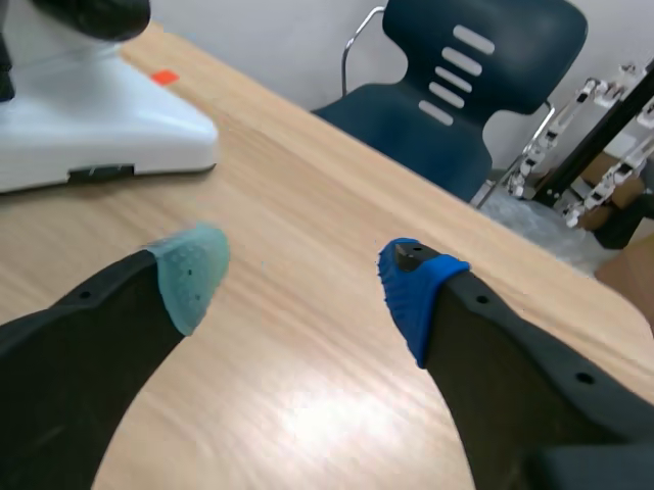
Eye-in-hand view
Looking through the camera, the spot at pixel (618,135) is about 1378 mm away.
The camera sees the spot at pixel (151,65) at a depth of 422 mm.
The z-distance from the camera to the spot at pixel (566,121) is 1365 mm.
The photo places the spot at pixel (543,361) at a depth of 74 mm.
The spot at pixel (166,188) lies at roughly 319 mm from the camera.
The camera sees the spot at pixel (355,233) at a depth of 345 mm.
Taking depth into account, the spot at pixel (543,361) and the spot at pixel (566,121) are 1565 mm apart.
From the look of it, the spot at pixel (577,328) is 346 mm from the camera.
